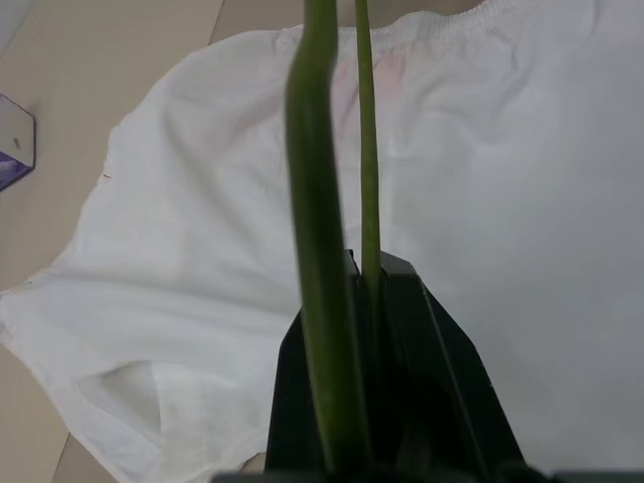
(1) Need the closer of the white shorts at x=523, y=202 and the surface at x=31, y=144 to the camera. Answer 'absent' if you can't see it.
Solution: white shorts at x=523, y=202
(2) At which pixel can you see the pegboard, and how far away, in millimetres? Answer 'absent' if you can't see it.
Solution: absent
